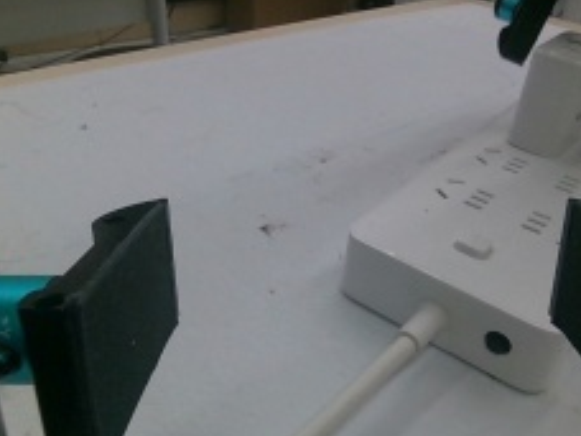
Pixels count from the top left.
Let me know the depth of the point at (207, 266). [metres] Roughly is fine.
About 0.24 metres

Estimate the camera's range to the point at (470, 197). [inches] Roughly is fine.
About 9 inches

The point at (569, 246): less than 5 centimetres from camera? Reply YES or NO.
NO

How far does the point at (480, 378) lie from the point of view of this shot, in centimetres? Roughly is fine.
About 19 centimetres

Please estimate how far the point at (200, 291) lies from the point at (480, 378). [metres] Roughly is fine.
About 0.11 metres

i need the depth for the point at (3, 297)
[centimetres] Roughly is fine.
About 8 centimetres

